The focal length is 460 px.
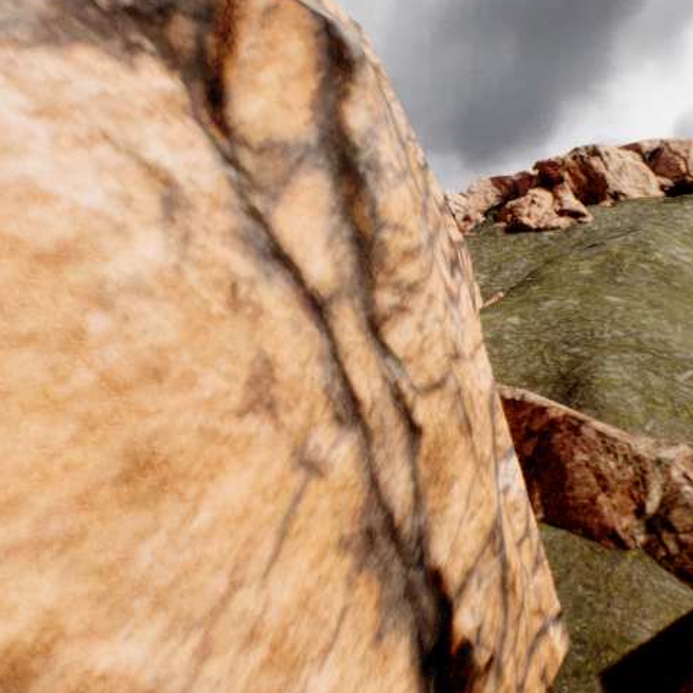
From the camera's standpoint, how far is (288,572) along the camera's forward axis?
382 cm

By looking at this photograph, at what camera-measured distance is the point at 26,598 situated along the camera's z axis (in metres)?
2.48

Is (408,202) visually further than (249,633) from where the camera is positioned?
Yes

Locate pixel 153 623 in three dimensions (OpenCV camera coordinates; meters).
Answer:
(-1.15, 1.67, 2.97)

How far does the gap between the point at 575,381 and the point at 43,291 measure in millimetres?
19483

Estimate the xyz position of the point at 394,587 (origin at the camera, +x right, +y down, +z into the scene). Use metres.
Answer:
(0.53, 2.55, 4.97)

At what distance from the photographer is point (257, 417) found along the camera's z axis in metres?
3.55

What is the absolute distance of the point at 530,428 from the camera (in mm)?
15446

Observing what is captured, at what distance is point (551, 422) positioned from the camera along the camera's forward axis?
14.5 m

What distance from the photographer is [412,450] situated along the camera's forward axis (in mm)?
5244

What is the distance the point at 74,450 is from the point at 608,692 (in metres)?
10.3

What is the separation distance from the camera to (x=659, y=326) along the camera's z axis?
22500mm

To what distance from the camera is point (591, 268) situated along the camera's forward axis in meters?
34.8

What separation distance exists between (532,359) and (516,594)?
15556mm

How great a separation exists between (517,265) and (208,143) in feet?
191

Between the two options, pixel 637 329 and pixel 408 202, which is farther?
pixel 637 329

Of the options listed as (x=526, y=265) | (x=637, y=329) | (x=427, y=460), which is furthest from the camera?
(x=526, y=265)

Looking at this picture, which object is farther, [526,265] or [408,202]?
[526,265]

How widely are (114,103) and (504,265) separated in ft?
195

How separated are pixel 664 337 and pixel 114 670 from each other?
24.2 m

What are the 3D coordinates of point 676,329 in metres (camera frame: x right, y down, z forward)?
(17.27, -0.92, 22.57)

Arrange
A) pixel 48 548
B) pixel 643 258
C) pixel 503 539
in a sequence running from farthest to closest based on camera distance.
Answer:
1. pixel 643 258
2. pixel 503 539
3. pixel 48 548

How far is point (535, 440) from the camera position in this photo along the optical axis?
587 inches
